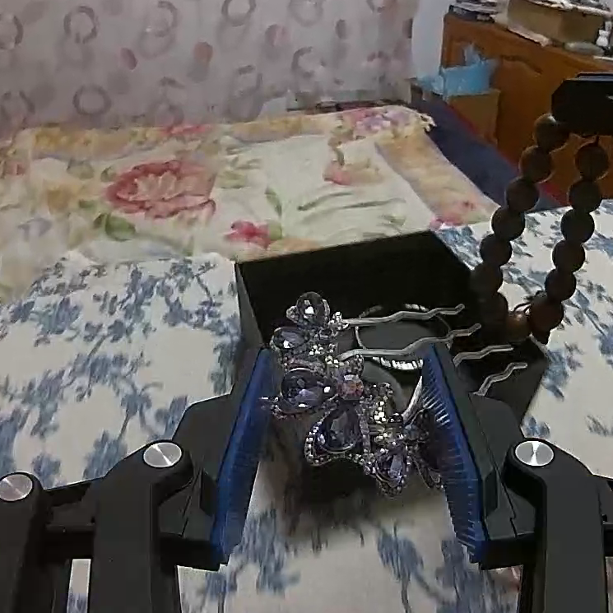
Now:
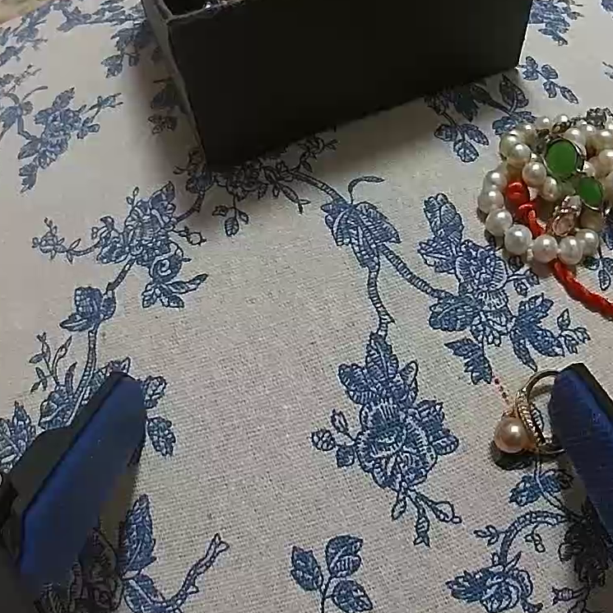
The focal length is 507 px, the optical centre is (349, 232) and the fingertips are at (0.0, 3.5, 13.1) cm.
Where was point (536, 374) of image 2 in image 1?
out of view
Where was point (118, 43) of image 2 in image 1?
[219, 358]
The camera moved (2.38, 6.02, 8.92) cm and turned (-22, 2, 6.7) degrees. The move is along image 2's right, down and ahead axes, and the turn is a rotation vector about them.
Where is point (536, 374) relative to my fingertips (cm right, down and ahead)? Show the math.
In image 1: out of view, so can't triangulate
Depth by eye ≈ 11.7 cm
Right of the camera ≈ 4.7 cm
Down from the camera ≈ 3.5 cm
From the fingertips = (right, down, depth) - fingertips = (4.7, 3.5, 11.7) - (0.0, 3.5, 13.1) = (4.7, 0.0, -1.4) cm
Would closing now pinch that exact spot? maybe
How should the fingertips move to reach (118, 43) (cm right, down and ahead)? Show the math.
In image 1: (219, 358)
Lens distortion: too large to triangulate
Depth by eye ≈ 21.1 cm
Right of the camera ≈ -11.0 cm
Down from the camera ≈ -9.0 cm
From the fingertips = (right, down, depth) - fingertips = (-11.0, -9.0, 21.1) - (0.0, 3.5, 13.1) = (-11.0, -12.5, 8.0) cm
Would closing now pinch that exact spot? no
